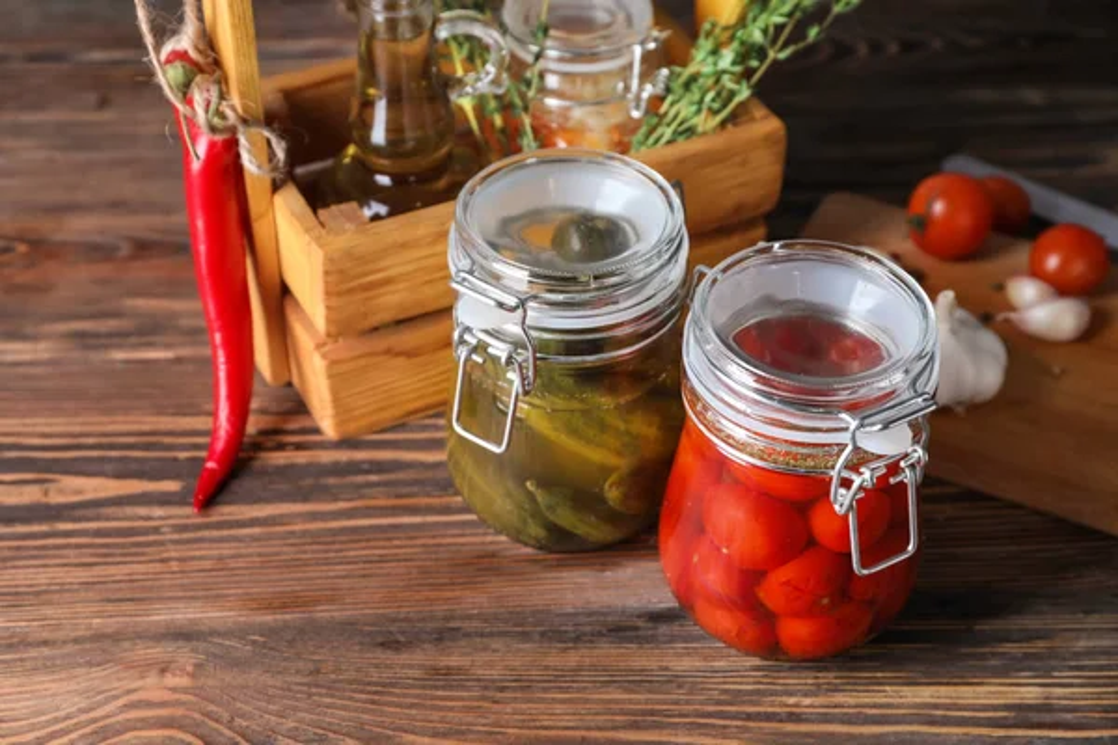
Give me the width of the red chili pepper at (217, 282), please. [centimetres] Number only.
2.0
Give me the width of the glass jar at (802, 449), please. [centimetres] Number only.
8.8
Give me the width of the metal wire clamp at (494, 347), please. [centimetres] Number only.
2.9
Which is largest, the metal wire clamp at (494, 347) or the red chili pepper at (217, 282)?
red chili pepper
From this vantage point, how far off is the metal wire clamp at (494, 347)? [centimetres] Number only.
82.2
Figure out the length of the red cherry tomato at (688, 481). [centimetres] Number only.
3.9
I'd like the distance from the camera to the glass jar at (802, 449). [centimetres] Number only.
78.1
